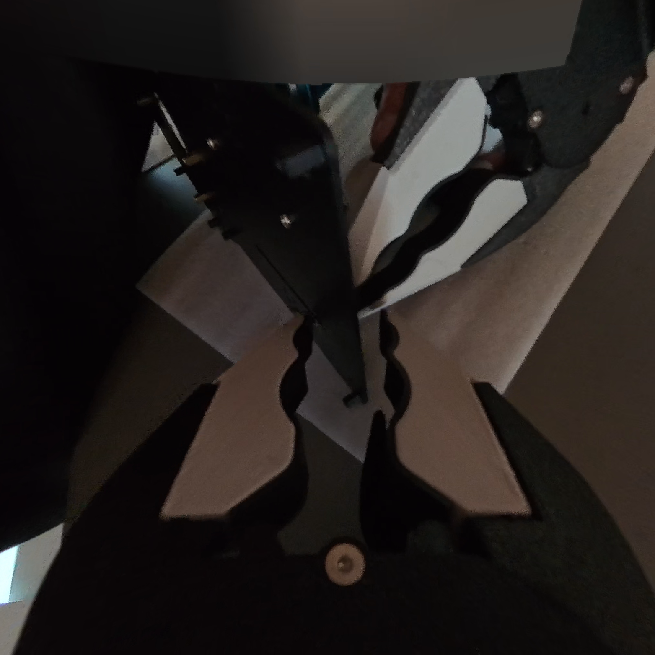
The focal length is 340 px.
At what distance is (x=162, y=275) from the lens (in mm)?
285

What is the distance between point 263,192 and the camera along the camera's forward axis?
0.113 m

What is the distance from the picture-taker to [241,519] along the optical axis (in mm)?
63

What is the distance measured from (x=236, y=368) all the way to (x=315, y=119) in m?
0.066

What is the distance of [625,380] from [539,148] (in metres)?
0.103

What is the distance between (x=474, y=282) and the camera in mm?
180

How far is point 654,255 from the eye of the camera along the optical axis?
0.155 meters

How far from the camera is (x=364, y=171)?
0.463 feet

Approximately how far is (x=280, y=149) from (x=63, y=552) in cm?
9.0

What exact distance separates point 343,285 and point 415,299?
0.097 meters

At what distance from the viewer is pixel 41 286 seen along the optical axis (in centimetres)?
20.8

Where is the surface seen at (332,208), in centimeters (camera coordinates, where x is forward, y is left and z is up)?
(7.8, -0.2, 2.6)

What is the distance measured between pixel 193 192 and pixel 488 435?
344 millimetres

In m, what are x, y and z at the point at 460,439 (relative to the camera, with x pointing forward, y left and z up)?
(0.073, -0.031, -0.025)

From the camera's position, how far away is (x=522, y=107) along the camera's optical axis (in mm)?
129

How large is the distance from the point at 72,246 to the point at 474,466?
25.1 centimetres

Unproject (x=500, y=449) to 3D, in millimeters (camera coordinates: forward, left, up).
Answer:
(70, -38, -27)

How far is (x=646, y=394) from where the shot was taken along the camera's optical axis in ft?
0.420
